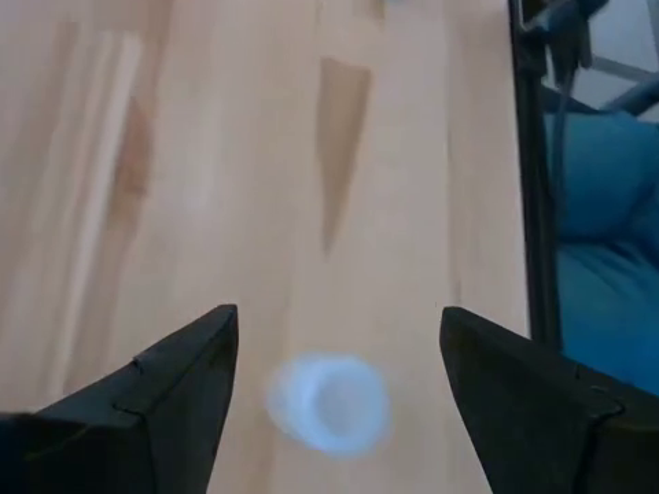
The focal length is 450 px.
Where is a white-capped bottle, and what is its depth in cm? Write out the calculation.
Position in the image: (328, 405)
Opposite edges: (267, 404), (390, 404)
Size in the image = 390 - 267 = 123 px
Actual size: about 6.1 cm
Depth = focal length * actual size / size in the image = 450 * 6.1 / 123 = 22.3 cm
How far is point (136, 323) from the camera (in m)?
0.193
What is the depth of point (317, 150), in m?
0.240
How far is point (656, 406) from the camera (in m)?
0.062
